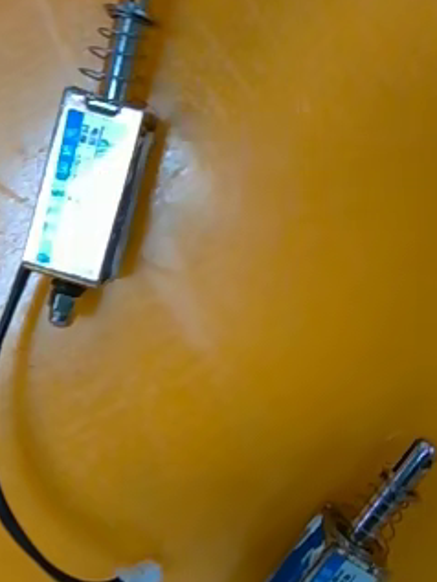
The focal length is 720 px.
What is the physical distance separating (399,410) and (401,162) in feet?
0.151

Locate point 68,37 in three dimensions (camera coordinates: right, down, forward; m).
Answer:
(-0.026, -0.044, 0.128)

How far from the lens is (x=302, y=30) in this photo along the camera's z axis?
0.125 metres

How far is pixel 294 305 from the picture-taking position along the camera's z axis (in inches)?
5.25

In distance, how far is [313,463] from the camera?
0.138 metres

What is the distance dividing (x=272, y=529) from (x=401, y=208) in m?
0.067

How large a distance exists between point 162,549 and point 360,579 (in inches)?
1.61

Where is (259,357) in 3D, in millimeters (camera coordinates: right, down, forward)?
(8, 13, 135)

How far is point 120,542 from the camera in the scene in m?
0.144

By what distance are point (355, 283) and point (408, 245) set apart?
0.039 feet

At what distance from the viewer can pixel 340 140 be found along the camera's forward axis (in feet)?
0.419

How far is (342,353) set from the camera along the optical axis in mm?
134

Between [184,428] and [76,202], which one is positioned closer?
[76,202]

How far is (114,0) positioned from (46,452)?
84 millimetres

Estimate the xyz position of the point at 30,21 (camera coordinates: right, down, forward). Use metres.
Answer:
(-0.032, -0.046, 0.128)

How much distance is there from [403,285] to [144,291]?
4.8 centimetres

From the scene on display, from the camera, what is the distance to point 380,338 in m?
0.133

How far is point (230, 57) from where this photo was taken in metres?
0.127

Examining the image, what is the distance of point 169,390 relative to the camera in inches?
5.41

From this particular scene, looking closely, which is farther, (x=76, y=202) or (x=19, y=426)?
(x=19, y=426)
